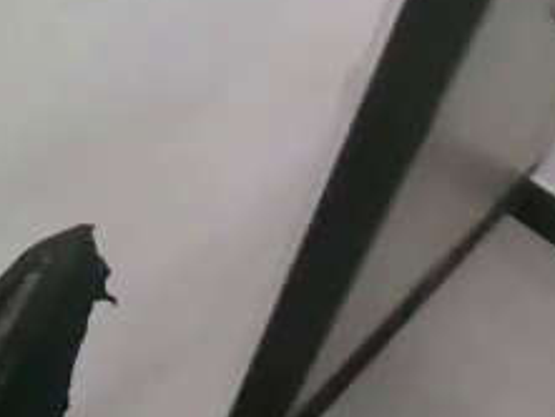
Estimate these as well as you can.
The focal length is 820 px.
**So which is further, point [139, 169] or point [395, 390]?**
Point [395, 390]

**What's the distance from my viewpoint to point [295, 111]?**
Around 15.8 inches

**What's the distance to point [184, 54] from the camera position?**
Around 11.6 inches

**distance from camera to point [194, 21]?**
Around 11.4 inches

